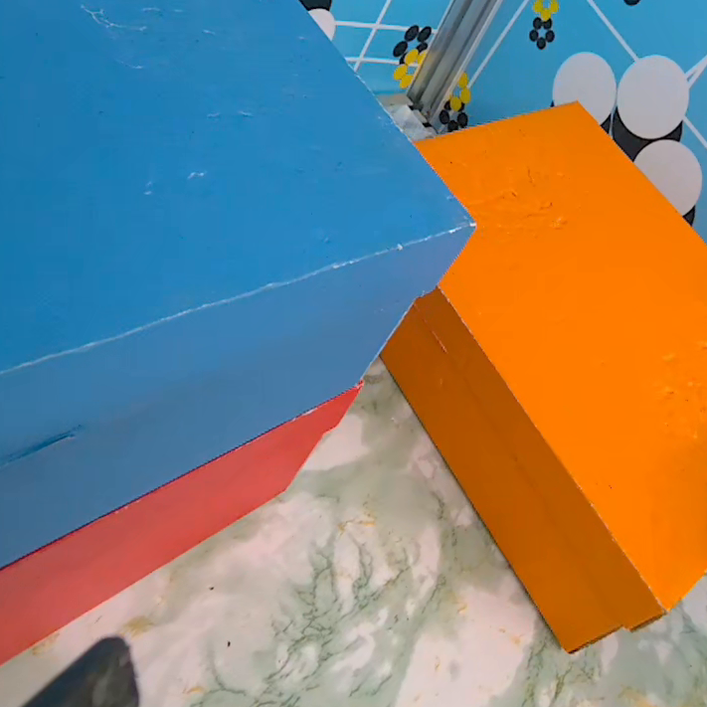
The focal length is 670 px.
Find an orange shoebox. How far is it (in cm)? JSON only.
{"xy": [593, 365], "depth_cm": 44.9}
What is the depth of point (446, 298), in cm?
43.9
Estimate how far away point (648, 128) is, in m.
0.705
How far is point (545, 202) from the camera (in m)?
0.529
